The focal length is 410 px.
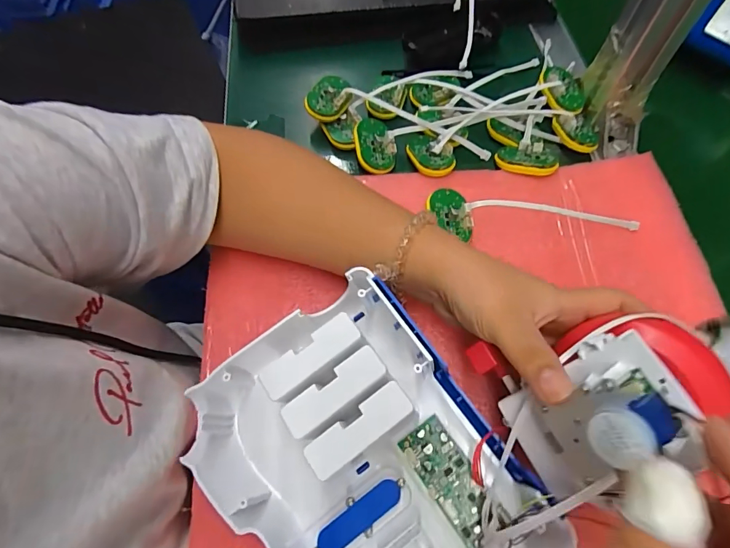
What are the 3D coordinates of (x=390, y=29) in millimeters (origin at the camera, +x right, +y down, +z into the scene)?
(30, -272, 460)

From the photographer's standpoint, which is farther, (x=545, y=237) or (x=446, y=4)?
(x=446, y=4)

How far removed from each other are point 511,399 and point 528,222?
0.510ft

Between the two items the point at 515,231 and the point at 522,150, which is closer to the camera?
the point at 515,231

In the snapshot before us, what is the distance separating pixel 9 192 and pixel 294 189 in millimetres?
155

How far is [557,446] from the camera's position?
8.09 inches

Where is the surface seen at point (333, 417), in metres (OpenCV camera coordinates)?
(-0.016, 0.074, 0.216)

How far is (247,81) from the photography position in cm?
50.4

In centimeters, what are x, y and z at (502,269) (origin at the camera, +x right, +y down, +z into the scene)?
(8.1, -0.3, 23.7)

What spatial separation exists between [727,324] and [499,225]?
16.0 cm

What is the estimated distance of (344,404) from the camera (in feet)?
0.713

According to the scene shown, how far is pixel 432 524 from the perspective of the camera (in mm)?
236

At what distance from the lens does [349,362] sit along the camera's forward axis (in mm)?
225

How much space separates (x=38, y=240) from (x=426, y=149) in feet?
0.925

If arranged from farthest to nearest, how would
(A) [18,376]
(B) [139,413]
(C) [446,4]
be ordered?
(C) [446,4], (B) [139,413], (A) [18,376]

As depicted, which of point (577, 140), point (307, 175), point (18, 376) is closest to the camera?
point (18, 376)

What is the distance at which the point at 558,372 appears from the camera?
18.8 cm

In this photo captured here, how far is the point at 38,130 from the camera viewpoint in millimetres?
217

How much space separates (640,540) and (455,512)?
14.5 cm

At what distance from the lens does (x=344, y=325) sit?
233 mm

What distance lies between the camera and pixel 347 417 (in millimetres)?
215

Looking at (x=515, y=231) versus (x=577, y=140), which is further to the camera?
(x=577, y=140)

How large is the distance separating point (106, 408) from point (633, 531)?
0.784ft
